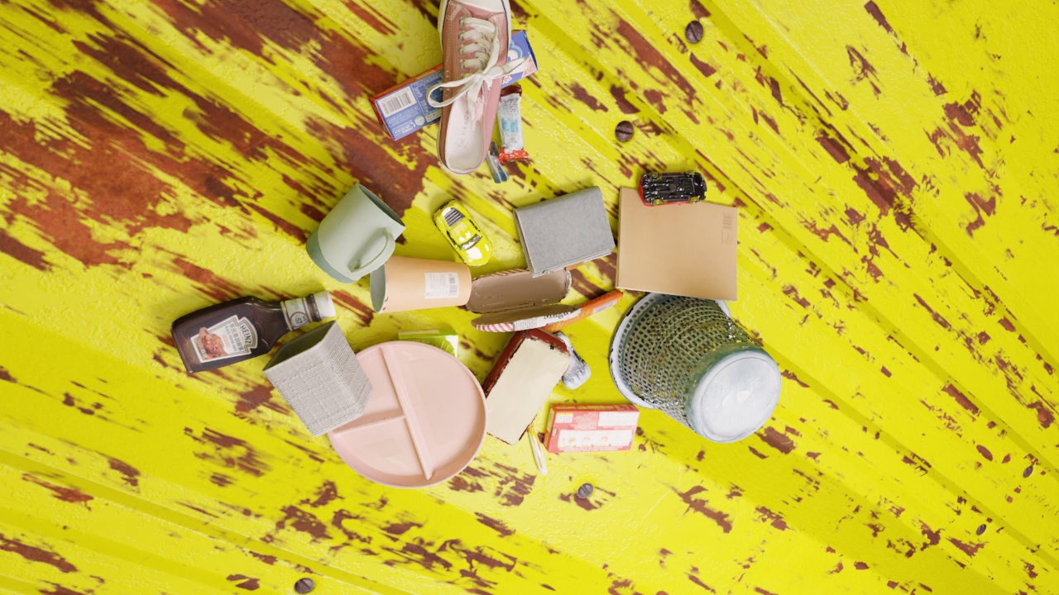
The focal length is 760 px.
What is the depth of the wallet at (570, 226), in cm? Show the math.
Edges: (521, 244), (608, 219)
Real size ≈ 12.9 cm
Apparent size = √((608 - 521)² + (244 - 219)²) = 91 px
Depth = focal length × real size / apparent size = 760 × 12.9 / 91 = 107.7 cm
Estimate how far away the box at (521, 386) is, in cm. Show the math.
Edges: (551, 333), (488, 434)
Real size ≈ 17.3 cm
Apparent size = √((551 - 488)² + (434 - 333)²) = 119 px
Depth = focal length × real size / apparent size = 760 × 17.3 / 119 = 110.5 cm
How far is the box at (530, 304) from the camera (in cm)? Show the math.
Edges: (466, 306), (570, 288)
Real size ≈ 14.9 cm
Apparent size = √((570 - 466)² + (306 - 288)²) = 106 px
Depth = focal length × real size / apparent size = 760 × 14.9 / 106 = 106.8 cm
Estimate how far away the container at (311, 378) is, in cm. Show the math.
Edges: (296, 337), (344, 425)
Real size ≈ 12.9 cm
Apparent size = √((344 - 296)² + (425 - 337)²) = 100 px
Depth = focal length × real size / apparent size = 760 × 12.9 / 100 = 98.0 cm
